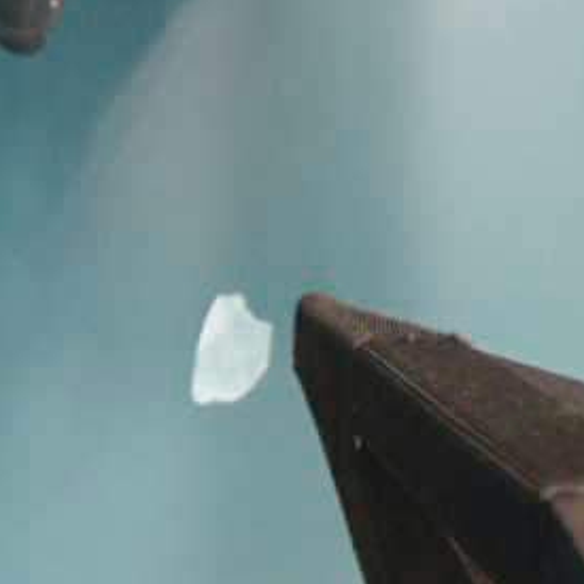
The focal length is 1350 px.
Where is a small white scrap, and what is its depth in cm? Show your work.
Position in the image: (232, 345)
Edges: (226, 402), (241, 297)
Apparent size = √((241 − 226)² + (402 − 297)²) = 106 px
True size ≈ 1.8 cm
Depth = focal length × true size ÷ apparent size = 1350 × 1.8 ÷ 106 = 22.9 cm
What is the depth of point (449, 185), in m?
0.231
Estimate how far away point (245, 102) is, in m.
0.232
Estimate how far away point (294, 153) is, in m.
0.231
